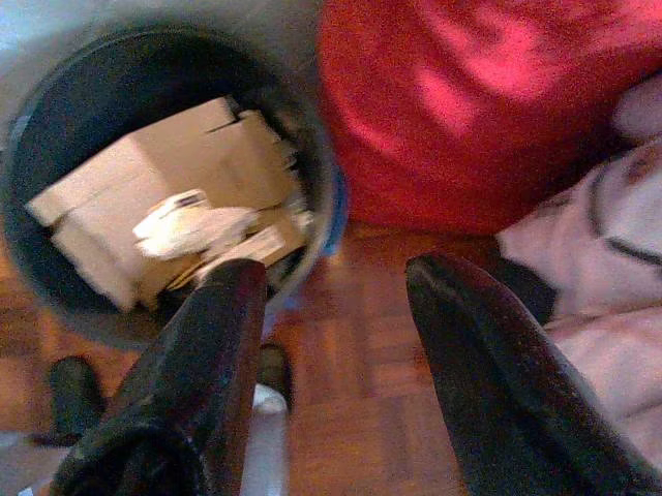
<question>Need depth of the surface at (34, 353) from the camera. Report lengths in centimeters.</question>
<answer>Its depth is about 64.2 cm.</answer>
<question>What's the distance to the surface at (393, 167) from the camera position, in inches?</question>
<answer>It's 16.1 in away.</answer>
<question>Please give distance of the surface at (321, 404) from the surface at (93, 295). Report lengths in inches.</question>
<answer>Roughly 14.6 in in a straight line.</answer>
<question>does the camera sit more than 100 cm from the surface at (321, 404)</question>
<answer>no</answer>
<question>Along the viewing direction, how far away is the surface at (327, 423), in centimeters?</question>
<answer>It's 64.2 cm away.</answer>
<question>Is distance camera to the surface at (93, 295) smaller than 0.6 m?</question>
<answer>yes</answer>
